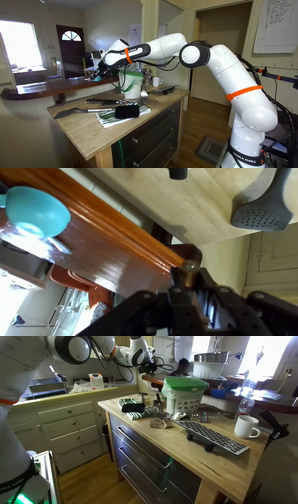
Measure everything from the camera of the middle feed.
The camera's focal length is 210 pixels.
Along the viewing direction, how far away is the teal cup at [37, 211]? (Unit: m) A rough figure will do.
0.24 metres
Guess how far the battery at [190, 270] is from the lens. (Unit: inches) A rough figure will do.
6 inches
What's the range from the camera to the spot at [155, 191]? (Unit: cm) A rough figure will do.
41 centimetres
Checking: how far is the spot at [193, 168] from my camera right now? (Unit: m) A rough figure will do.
0.34 metres
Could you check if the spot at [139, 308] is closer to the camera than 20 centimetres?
yes
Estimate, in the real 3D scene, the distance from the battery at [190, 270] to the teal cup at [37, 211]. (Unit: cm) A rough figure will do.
19 centimetres
